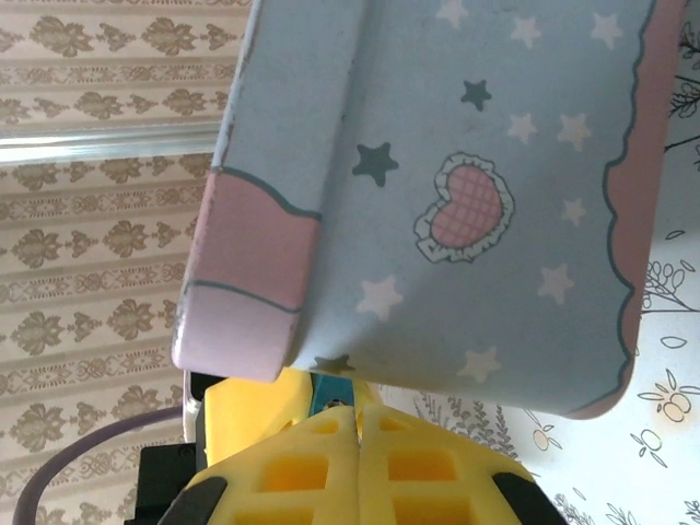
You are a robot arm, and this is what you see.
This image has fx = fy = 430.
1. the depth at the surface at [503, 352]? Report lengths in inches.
That's 2.5 in.
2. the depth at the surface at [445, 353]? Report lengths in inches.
That's 2.5 in.
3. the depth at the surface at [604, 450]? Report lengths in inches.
That's 5.3 in.
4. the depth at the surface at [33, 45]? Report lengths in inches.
That's 22.3 in.
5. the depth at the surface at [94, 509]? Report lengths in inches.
That's 24.3 in.
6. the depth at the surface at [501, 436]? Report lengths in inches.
That's 7.6 in.
